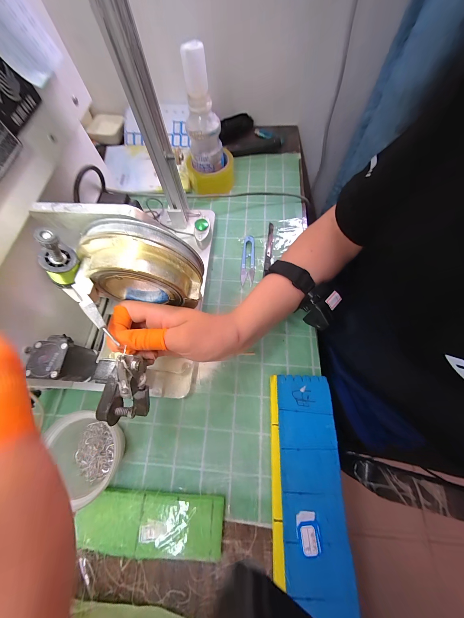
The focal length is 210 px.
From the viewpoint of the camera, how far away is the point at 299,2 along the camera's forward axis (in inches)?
14.37

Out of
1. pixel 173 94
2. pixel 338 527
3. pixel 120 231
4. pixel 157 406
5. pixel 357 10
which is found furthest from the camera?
pixel 173 94

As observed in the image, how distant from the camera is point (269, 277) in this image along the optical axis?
289mm

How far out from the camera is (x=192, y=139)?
374 millimetres

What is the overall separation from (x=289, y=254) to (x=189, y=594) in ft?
1.41

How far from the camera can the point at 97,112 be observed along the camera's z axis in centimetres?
53.7

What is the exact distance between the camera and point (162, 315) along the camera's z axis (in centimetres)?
21.6

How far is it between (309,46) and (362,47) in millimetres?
99

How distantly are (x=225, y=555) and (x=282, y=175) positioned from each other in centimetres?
64.5

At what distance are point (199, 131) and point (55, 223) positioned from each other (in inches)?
11.79

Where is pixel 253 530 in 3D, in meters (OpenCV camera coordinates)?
(0.026, 0.270, 0.259)

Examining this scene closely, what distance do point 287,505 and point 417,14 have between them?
0.74m

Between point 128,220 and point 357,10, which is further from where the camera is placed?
point 357,10

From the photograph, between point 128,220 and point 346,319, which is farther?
point 346,319

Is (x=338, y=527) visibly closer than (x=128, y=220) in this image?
No

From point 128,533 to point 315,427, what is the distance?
0.847ft

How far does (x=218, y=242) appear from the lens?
420 millimetres

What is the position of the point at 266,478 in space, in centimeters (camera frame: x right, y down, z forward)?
(4.4, 22.0, 27.6)

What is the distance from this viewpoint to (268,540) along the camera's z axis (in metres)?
0.25

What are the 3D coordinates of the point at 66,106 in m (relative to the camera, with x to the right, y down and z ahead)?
(-0.184, -0.224, 0.236)

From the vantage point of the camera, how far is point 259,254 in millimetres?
406

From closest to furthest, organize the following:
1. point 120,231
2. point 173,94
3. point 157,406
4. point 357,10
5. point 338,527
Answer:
point 120,231 → point 338,527 → point 157,406 → point 357,10 → point 173,94

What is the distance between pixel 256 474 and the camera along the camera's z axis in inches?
10.91
